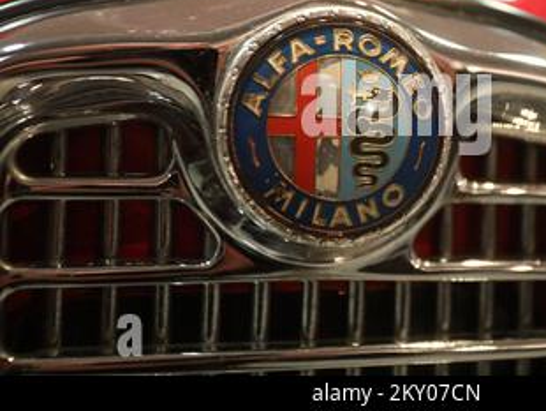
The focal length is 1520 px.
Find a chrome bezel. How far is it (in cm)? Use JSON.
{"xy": [265, 221], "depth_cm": 38.8}
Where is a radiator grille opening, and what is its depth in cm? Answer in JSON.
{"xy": [97, 152], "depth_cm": 39.0}
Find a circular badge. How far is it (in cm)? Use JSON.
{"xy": [333, 127], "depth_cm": 38.5}
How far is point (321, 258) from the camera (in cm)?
39.5
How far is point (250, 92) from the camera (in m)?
0.38
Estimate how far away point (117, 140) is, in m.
0.39
